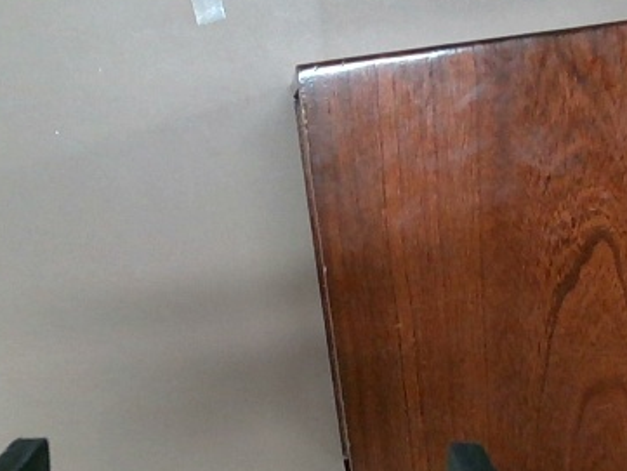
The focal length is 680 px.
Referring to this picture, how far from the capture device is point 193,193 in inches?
22.58

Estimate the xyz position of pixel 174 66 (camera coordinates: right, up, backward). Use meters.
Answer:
(-0.117, 0.141, -0.555)

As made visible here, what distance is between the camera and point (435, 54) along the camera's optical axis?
1.182 feet

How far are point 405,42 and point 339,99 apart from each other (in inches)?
9.07

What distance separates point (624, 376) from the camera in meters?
0.398

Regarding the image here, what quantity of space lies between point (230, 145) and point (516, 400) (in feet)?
1.010

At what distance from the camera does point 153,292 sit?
58.5 centimetres

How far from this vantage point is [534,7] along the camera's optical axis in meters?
0.566

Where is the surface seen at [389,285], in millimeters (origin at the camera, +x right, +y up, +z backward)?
(42, -28, -380)

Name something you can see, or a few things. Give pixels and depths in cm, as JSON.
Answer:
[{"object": "box", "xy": [547, 282], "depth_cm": 38.5}]

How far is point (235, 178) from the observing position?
0.573 metres

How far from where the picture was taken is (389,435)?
0.395 meters

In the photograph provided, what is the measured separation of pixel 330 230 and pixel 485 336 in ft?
0.353

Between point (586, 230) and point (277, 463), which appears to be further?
point (277, 463)

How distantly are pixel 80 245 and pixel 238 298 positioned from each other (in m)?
0.144

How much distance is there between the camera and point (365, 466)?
397 millimetres

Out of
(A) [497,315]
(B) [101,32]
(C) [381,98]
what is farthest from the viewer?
(B) [101,32]

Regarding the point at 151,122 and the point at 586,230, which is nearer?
the point at 586,230
